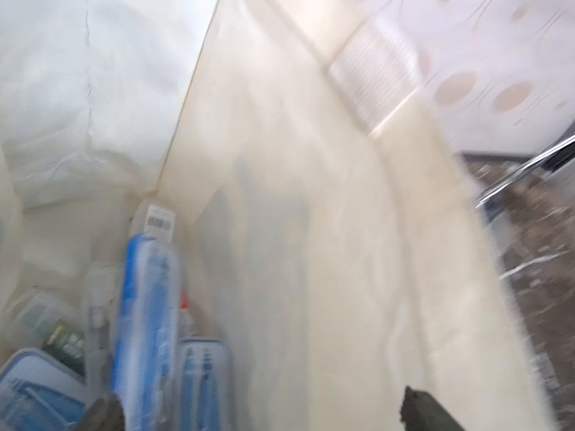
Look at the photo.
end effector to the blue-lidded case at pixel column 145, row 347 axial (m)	0.123
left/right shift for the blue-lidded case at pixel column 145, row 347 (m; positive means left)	0.079
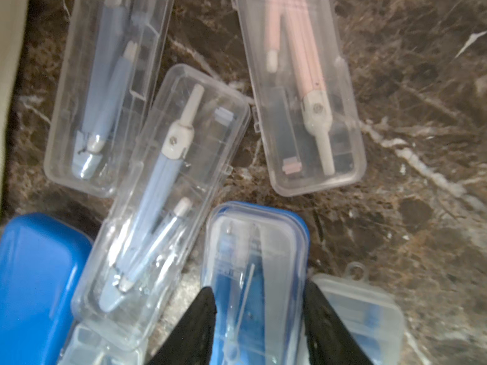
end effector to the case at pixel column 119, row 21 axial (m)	0.072
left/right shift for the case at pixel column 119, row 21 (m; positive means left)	0.076
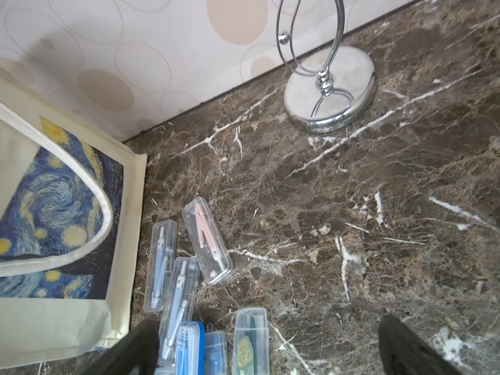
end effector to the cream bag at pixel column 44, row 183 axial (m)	0.204
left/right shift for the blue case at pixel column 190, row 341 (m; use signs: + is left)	0.097
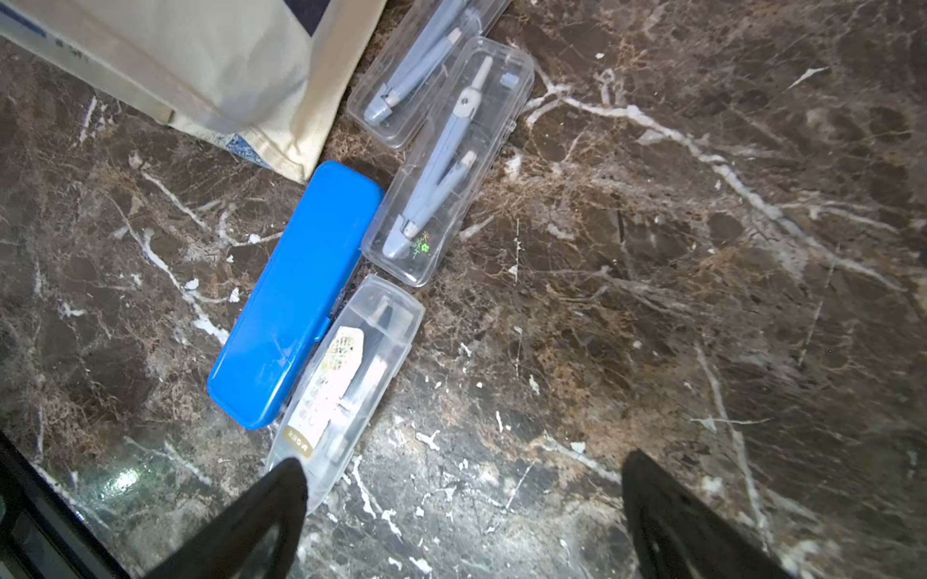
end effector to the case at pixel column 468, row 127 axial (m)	0.147
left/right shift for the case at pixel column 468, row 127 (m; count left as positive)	-0.002
